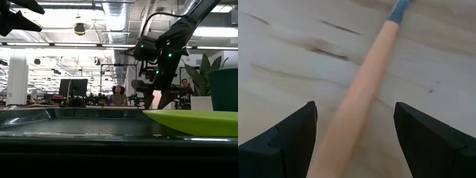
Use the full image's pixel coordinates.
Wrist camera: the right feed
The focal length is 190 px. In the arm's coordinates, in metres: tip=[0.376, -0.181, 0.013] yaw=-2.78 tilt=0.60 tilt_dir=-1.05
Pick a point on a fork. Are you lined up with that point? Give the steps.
Fork: pixel (366, 83)
Where the gripper would land if it went straight down: (358, 113)
Gap right in the image ≈ 0.006 m
Gap up in the image ≈ 0.019 m
Image right, in the arm's axes = (cos(yaw), sin(yaw)) = (cos(-2.78), sin(-2.78)) = (-0.935, -0.354)
Image up, in the arm's axes = (-sin(yaw), cos(yaw)) = (0.354, -0.935)
Move = gap right · image right + gap up · image up = 0.006 · (-0.935, -0.354) + 0.019 · (0.354, -0.935) = (0.001, -0.020) m
Goal = tip + move = (0.376, -0.181) + (0.001, -0.020) = (0.377, -0.201) m
Distance to move = √(0.001² + (-0.020)²) = 0.02002 m
Lined up (within 0.02 m)? 0.02002 ≥ 0.02, so no
